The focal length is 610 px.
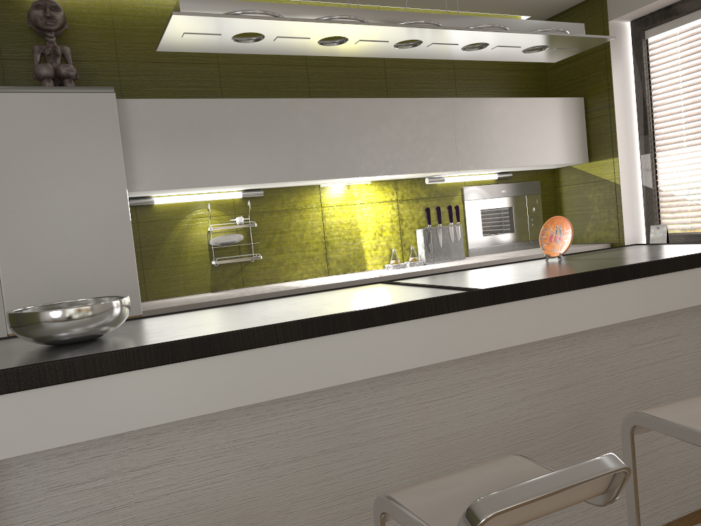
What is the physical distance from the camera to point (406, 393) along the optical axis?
78.7 inches

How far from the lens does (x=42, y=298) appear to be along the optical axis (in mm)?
2565

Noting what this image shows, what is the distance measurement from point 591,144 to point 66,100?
3.17 meters

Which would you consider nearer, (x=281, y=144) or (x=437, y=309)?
(x=437, y=309)

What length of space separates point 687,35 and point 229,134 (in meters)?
2.72

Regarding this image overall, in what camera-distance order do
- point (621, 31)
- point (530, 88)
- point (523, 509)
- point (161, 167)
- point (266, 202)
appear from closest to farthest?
point (523, 509) < point (161, 167) < point (266, 202) < point (621, 31) < point (530, 88)

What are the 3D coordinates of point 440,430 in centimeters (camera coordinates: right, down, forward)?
(31, 57, 206)

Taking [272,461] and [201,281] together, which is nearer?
[272,461]

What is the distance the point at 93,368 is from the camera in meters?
1.40

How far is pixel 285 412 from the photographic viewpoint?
5.98ft

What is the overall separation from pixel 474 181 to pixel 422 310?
247cm

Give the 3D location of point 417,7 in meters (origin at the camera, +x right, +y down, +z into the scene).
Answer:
(0.42, -1.58, 3.75)

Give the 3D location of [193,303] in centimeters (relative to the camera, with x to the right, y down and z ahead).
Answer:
(-74, 19, 286)

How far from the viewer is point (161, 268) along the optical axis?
3.22 meters

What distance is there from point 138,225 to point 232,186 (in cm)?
54

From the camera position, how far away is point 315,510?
187cm

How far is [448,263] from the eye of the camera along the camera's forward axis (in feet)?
12.1

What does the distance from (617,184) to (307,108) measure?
82.0 inches

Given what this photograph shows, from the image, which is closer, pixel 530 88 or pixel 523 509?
pixel 523 509

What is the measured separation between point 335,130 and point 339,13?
131cm

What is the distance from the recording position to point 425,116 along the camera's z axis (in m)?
3.51

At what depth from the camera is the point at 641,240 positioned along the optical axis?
13.0 feet

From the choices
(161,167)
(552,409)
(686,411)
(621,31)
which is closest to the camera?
(686,411)
